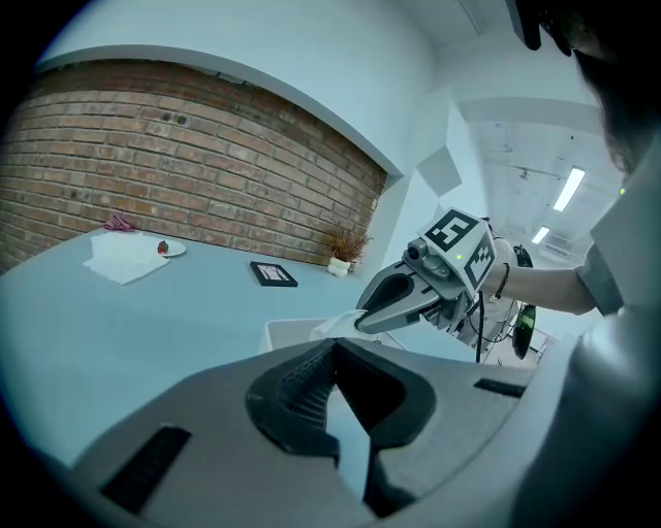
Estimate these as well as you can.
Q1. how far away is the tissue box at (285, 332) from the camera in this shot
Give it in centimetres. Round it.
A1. 20 cm

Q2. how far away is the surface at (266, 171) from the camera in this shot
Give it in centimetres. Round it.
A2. 57 cm

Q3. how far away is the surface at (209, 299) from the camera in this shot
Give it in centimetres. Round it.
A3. 25 cm

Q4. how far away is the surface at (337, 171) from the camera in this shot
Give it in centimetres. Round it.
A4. 73 cm

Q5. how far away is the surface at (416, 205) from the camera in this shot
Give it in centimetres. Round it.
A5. 86 cm

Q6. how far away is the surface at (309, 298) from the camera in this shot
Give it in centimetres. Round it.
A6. 43 cm

